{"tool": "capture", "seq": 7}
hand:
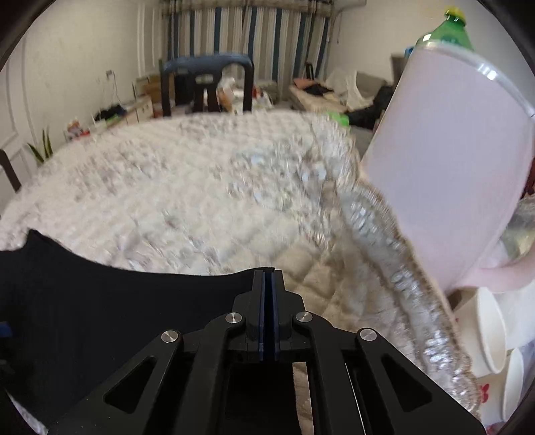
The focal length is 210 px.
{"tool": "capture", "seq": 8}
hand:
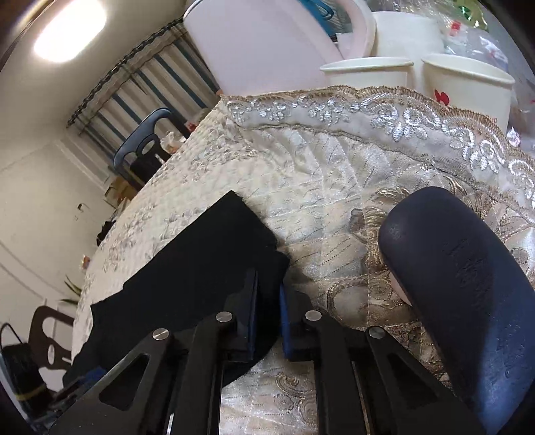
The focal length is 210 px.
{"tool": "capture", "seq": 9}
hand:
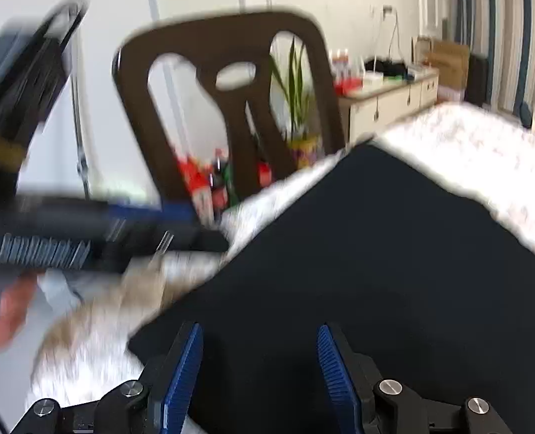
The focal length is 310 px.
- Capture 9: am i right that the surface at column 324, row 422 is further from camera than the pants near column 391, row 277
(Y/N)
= N
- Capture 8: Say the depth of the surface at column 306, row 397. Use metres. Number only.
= 0.081
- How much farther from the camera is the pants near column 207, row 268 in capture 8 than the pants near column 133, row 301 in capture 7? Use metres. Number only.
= 0.044
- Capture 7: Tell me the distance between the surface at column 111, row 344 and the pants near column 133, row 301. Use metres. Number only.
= 0.043
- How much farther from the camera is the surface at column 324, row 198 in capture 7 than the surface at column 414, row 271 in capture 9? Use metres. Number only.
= 0.077
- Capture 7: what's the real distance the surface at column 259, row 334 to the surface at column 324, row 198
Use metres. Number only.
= 0.194
